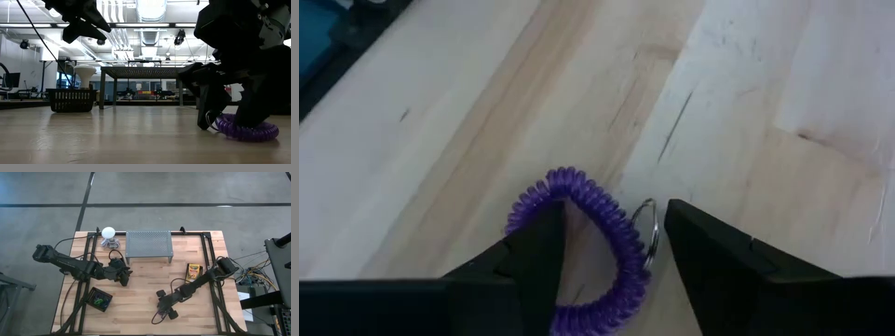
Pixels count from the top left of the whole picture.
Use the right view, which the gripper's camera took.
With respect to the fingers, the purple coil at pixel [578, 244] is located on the left.
